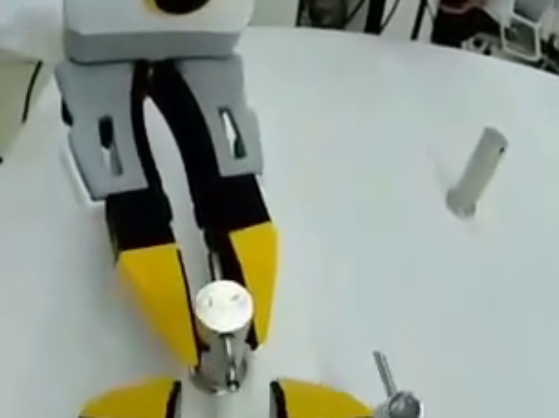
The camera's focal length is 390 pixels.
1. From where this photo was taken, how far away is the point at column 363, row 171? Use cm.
28.2cm
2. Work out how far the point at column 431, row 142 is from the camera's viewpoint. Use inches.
12.8in
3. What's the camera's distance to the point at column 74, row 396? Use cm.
14.4cm
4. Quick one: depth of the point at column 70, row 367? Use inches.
6.0in
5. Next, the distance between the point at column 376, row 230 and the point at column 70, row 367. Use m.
0.193m
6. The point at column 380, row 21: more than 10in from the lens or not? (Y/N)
Y
